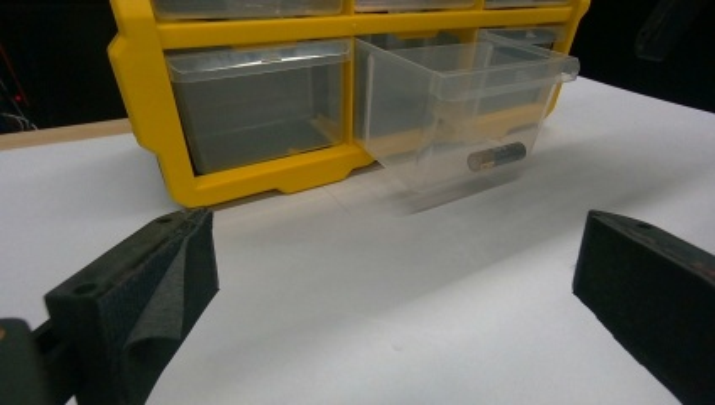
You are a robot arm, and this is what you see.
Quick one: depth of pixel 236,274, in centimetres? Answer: About 21.4 cm.
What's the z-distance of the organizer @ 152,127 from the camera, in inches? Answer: About 8.3 in.
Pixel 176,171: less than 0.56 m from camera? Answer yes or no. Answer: Yes.
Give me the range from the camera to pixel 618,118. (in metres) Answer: About 0.451 m.
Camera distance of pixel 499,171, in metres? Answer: About 0.328 m.
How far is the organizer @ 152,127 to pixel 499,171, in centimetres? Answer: About 27.4 cm.
